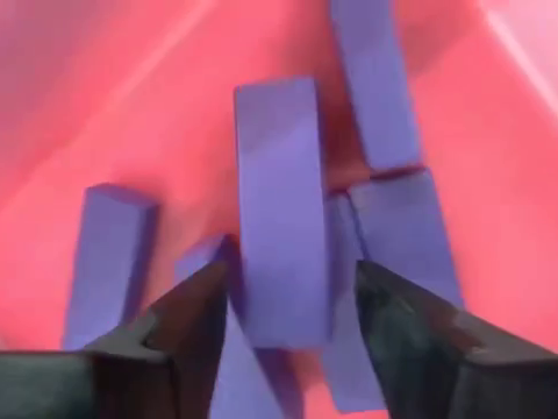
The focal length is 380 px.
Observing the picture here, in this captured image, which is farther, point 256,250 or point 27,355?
point 256,250

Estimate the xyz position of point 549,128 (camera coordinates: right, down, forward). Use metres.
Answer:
(0.082, -0.025, 0.118)

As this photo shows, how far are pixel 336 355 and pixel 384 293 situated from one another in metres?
0.047

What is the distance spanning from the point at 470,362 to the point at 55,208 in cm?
15.6

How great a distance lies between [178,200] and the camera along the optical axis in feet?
0.468

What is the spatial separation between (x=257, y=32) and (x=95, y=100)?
0.064m

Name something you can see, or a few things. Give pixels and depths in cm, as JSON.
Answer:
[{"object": "blue-purple block", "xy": [279, 210], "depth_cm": 10.2}]

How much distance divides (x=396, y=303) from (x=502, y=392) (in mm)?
29

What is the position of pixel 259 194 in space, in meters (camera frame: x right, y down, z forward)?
(-0.005, -0.004, 0.103)

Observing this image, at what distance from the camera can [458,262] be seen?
131mm

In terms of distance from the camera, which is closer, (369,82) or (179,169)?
(369,82)

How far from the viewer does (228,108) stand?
0.434 ft

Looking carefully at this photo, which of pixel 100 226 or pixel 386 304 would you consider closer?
pixel 386 304

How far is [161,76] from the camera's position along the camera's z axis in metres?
0.134

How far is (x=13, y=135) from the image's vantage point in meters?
0.125

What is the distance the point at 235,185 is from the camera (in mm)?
137

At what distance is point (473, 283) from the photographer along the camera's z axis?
5.19 inches

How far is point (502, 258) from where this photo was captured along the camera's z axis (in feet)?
0.421
